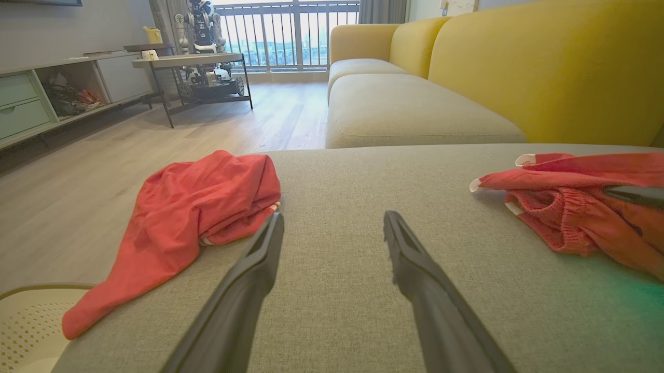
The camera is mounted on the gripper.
Between pixel [94, 277] and pixel [476, 19], the lens is nearest to pixel [94, 277].
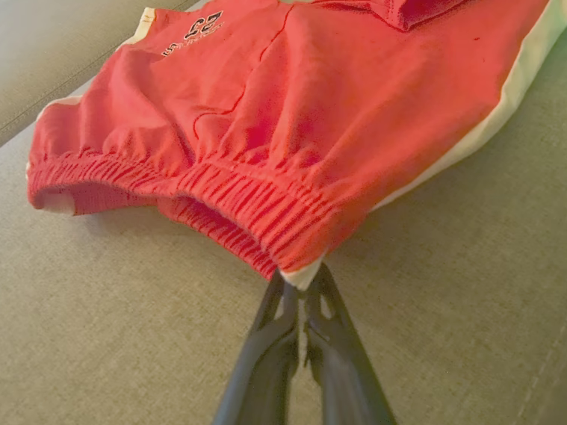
Between pixel [412, 343] and pixel [175, 250], the lens is nearest to pixel [412, 343].
